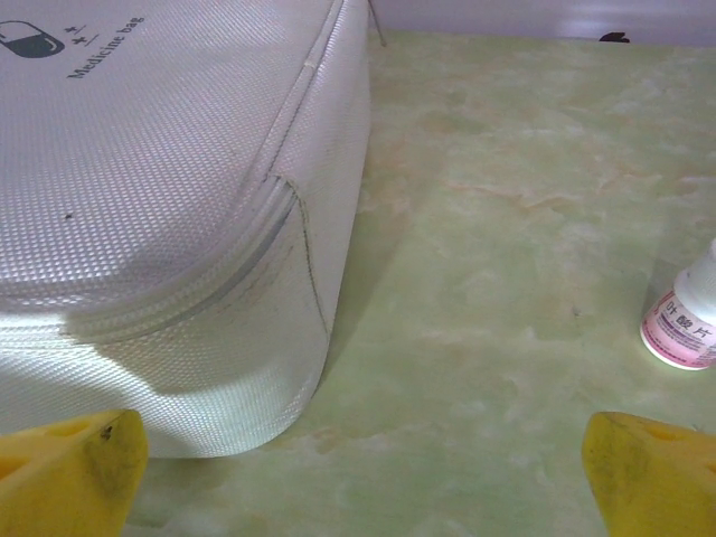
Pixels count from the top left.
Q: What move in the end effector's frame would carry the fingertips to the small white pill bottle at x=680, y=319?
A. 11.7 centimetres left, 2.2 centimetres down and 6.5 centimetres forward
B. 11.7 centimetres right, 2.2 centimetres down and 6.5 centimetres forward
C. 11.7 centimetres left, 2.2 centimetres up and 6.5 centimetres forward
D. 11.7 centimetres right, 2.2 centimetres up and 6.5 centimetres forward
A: B. 11.7 centimetres right, 2.2 centimetres down and 6.5 centimetres forward
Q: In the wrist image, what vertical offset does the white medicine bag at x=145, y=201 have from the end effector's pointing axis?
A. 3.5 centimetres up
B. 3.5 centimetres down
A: A. 3.5 centimetres up
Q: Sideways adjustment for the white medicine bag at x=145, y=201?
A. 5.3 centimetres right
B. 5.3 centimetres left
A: B. 5.3 centimetres left
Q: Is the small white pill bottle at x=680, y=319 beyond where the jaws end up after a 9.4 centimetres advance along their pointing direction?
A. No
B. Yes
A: A. No
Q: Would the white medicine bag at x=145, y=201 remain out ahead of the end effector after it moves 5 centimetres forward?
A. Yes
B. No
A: B. No
